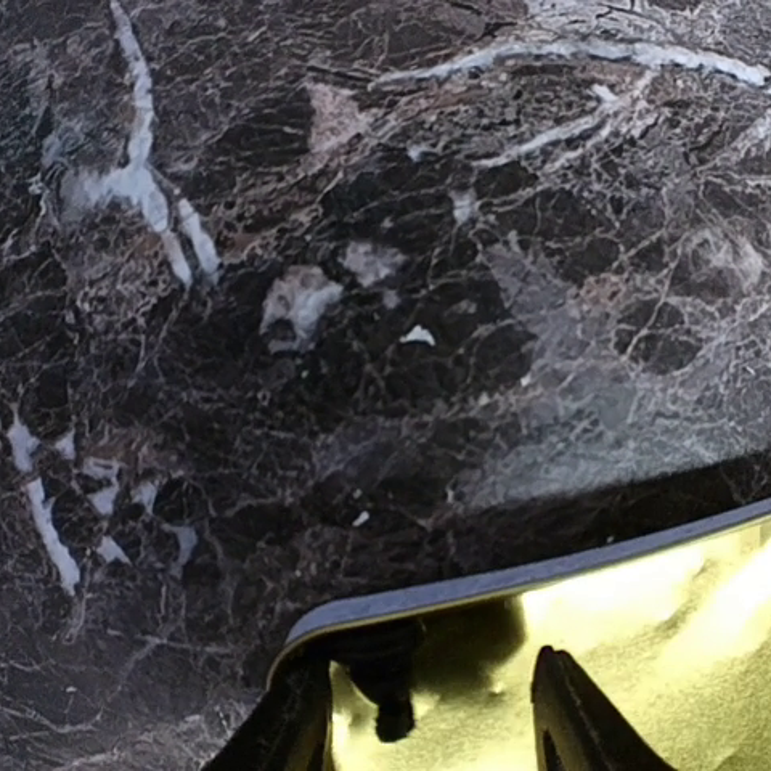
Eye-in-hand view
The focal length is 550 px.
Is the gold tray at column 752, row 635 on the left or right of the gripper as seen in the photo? Right
